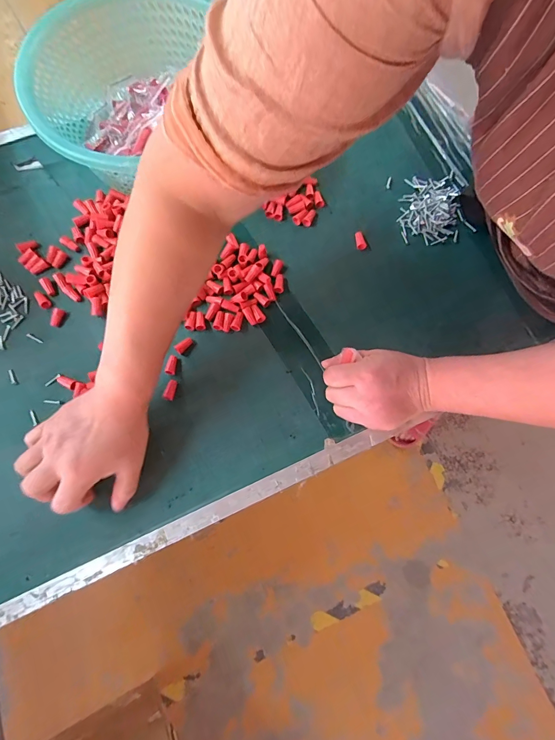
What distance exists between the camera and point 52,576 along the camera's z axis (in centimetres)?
36.7

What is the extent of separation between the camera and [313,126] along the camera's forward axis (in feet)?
0.687

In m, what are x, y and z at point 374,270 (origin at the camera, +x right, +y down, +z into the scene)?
(0.128, -0.131, 0.468)

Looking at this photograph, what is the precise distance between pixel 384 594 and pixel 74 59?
1.320 m

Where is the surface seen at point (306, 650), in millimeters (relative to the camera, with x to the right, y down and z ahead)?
(79, 777, 982)

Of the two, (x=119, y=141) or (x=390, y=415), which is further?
(x=119, y=141)

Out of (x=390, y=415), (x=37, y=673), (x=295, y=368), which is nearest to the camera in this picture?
(x=390, y=415)

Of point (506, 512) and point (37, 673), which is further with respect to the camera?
point (506, 512)

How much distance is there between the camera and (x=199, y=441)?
0.410 meters

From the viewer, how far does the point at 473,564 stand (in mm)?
1055

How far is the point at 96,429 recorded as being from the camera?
1.109ft

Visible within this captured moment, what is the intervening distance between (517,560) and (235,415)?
3.718 ft

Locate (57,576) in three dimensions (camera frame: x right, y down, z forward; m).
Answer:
(-0.227, 0.214, 0.366)

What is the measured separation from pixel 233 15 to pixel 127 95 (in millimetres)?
415

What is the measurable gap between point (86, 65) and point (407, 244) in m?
0.490

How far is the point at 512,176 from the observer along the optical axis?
23.8cm

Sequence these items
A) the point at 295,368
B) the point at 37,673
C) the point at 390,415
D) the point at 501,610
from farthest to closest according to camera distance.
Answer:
the point at 501,610, the point at 37,673, the point at 295,368, the point at 390,415

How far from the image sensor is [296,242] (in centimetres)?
47.4

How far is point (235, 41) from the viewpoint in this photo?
0.630ft

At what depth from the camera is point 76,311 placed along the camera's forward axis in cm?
44.4

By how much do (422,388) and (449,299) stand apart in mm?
152

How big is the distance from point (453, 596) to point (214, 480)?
100.0cm

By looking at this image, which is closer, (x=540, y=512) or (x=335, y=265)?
(x=335, y=265)
